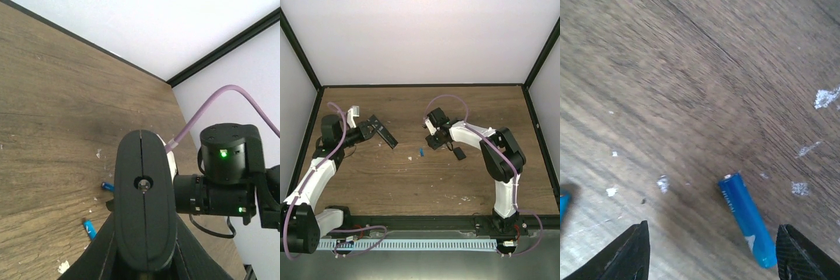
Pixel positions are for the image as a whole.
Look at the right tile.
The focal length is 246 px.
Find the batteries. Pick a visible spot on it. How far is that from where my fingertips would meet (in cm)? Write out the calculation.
Where the fingertips would meet: at (719, 239), depth: about 9.5 cm
Batteries: at (746, 220), depth: about 10.5 cm
Ahead = object depth - fingertip depth = 10.5 - 9.5 = 1.0 cm
Right of the fingertips: about 1.2 cm
Down from the fingertips: about -0.5 cm
Distance = sqrt(ahead^2 + right^2 + down^2) = sqrt(1.0^2 + 1.2^2 + (-0.5)^2) = 1.6 cm
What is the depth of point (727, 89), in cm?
11.1
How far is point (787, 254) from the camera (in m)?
0.075
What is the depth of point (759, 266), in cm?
11.5
